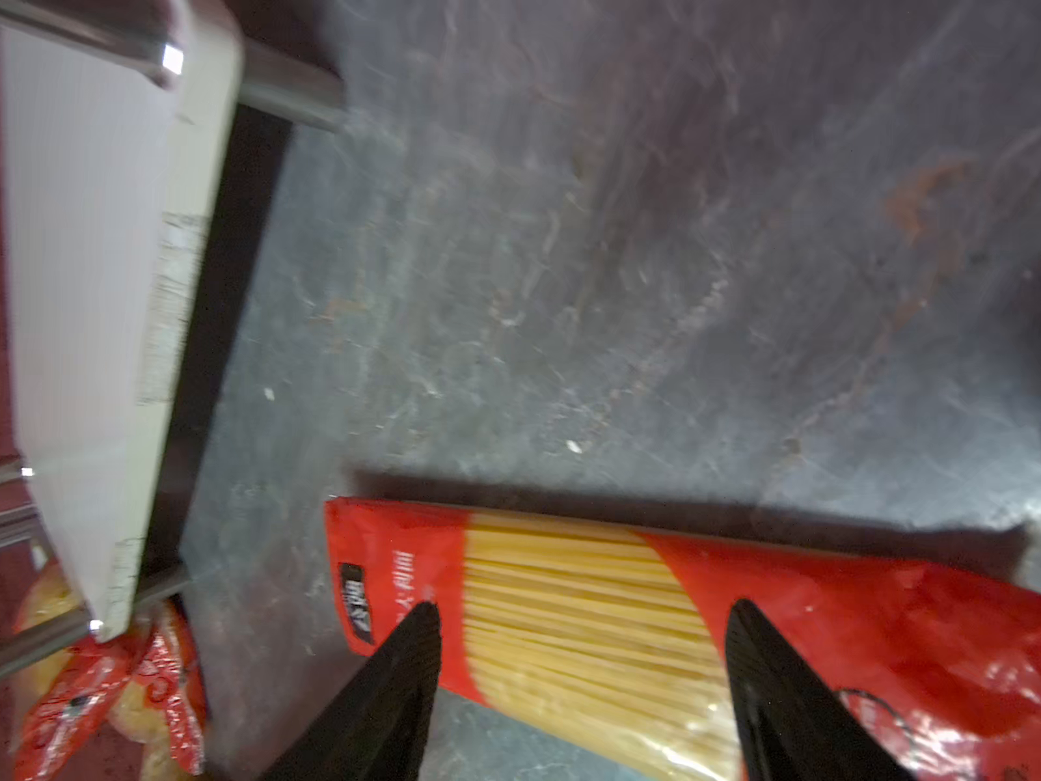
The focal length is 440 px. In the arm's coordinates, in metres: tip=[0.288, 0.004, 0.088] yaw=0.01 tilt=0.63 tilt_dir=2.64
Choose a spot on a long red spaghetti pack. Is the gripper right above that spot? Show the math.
Long red spaghetti pack: at (585, 611)
Spot straight below the gripper: (683, 499)
Error right in the image ≈ -0.026 m
Error up in the image ≈ -0.036 m
Image right, in the arm's axes = (cos(yaw), sin(yaw)) = (cos(0.01), sin(0.01)) = (1.000, 0.010)
Image up, in the arm's axes = (-sin(yaw), cos(yaw)) = (-0.010, 1.000)
Move = error right × image right + error up × image up = -0.026 × (1.000, 0.010) + (-0.036) × (-0.010, 1.000) = (-0.026, -0.036) m
Target = tip + move = (0.288, 0.004) + (-0.026, -0.036) = (0.262, -0.032) m
Length of the move = √((-0.026)² + (-0.036)²) = 0.044 m
Lined up (within 0.02 m)? 0.044 ≥ 0.02, so no
